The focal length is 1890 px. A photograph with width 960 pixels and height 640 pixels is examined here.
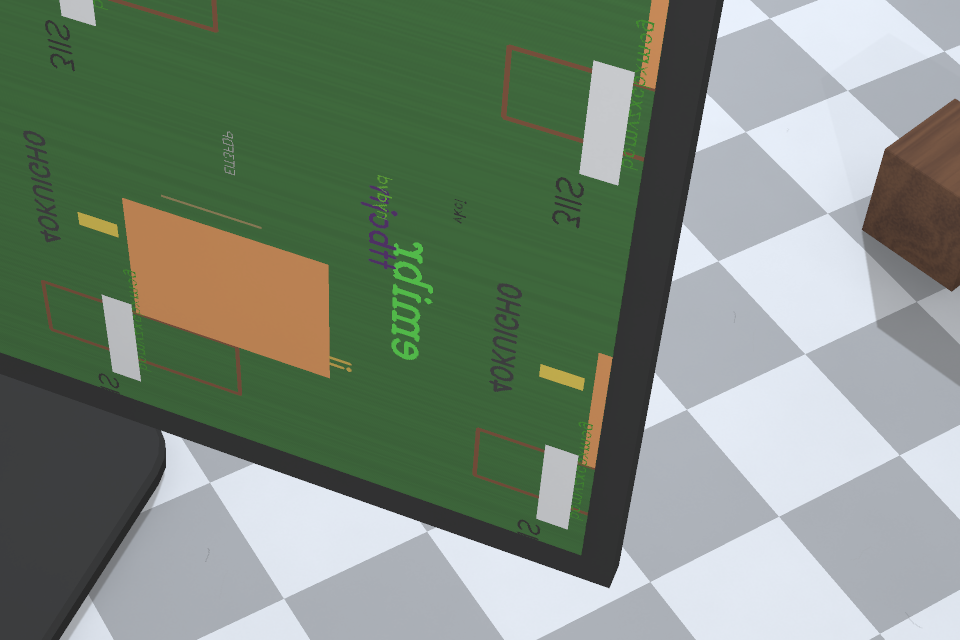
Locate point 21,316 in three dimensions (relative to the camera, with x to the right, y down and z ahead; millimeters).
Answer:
(-127, -1, 523)

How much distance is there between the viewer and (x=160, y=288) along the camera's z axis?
490mm

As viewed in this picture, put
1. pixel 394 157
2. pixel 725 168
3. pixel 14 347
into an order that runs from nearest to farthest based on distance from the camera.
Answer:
1. pixel 394 157
2. pixel 14 347
3. pixel 725 168

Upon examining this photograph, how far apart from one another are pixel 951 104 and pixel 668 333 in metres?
0.15

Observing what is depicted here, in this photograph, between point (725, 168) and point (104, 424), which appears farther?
point (725, 168)

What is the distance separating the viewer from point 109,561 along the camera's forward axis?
661 mm

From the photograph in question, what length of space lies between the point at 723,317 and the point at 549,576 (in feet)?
0.48

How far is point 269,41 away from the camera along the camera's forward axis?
0.41 metres

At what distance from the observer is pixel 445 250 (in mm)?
439

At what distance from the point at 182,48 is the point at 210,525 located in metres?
0.28

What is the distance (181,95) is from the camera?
436 mm

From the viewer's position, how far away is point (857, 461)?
70.8 cm

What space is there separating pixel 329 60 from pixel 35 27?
0.251 feet

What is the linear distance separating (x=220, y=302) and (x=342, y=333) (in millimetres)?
34

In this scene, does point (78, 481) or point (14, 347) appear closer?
point (14, 347)

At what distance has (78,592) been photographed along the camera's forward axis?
2.106ft

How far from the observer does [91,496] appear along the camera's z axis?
26.26 inches

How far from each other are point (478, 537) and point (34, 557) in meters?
0.20

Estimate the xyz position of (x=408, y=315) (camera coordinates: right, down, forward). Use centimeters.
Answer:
(-1.7, -0.1, 46.0)

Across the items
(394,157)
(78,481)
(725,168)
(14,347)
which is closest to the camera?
(394,157)

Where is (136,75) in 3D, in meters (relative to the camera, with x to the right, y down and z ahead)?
(-0.079, -0.056, 0.437)

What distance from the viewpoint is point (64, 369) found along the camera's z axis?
533mm
